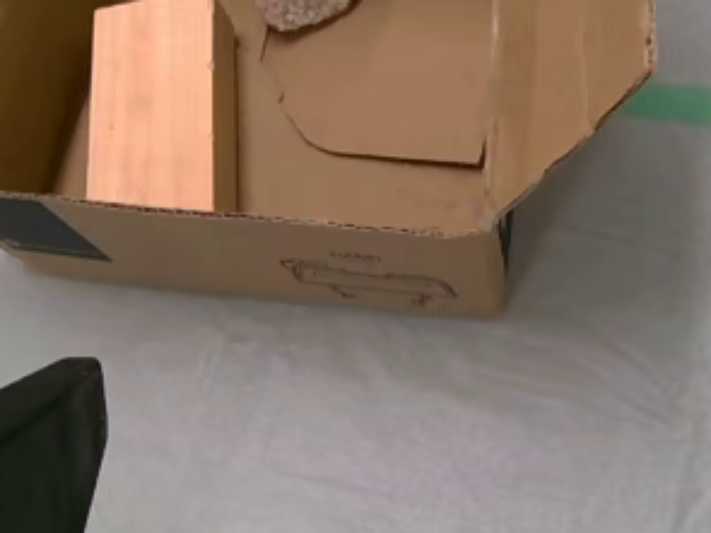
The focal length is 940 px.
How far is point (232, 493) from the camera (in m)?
0.387
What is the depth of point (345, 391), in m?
0.393
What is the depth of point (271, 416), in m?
0.396
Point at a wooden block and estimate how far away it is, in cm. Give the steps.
Location: (162, 56)
Edges: (90, 102), (234, 102)
Span in the image = 234 − 90 = 144 px
Actual span ≈ 6.4 cm
Depth = focal length × actual span / span in the image = 940 × 6.4 / 144 = 41.8 cm
